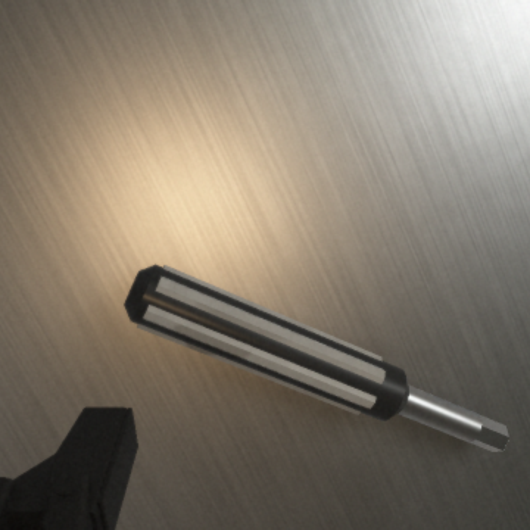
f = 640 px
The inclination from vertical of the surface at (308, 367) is 82 deg.
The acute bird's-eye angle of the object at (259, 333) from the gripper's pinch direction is 25 deg.
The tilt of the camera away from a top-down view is 12 deg.
